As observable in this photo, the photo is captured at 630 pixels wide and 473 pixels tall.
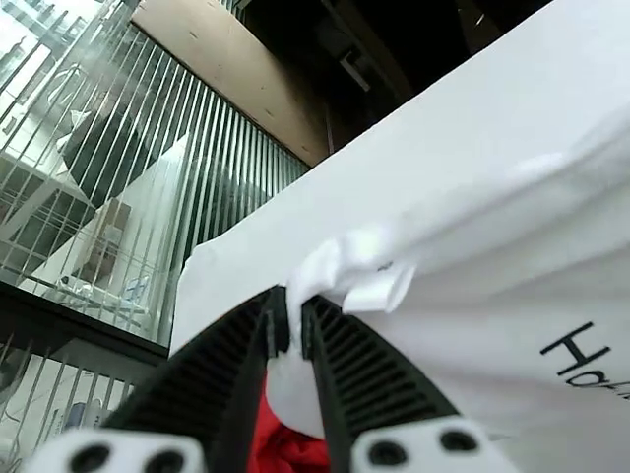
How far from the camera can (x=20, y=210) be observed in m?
0.695

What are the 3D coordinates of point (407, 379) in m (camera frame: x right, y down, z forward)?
(0.019, 0.029, 0.091)

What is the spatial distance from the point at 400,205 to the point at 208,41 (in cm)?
110.3

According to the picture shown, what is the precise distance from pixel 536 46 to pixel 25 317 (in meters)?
0.688

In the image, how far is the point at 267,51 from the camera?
1654 millimetres

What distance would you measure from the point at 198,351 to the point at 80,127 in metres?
0.900

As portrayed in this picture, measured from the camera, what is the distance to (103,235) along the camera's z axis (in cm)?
78.3

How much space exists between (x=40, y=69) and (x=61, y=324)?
544mm

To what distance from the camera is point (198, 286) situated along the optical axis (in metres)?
0.713

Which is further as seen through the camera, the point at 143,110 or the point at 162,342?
the point at 143,110

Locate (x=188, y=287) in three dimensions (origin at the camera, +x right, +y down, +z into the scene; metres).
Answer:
(-0.206, 0.084, 0.730)

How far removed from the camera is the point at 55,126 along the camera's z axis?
32.17 inches

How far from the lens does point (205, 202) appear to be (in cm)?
100.1

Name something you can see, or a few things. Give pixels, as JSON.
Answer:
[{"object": "white shirt", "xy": [472, 267]}]

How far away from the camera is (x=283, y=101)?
151.7 centimetres

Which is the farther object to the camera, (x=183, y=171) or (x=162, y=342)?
(x=183, y=171)

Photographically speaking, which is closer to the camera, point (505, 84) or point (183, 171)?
point (505, 84)

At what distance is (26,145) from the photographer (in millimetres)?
755
